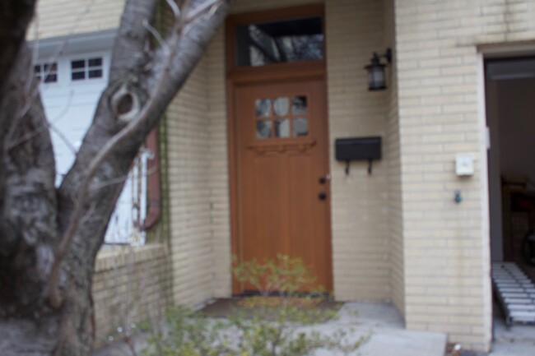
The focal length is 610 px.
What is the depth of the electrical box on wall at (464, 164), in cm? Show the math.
Edges: (464, 153), (464, 175)
Actual span ≈ 18.5 cm
Span in the image = 175 − 153 = 22 px
Distance from the camera = focal length × actual span / span in the image = 610 × 18.5 / 22 = 513.0 cm
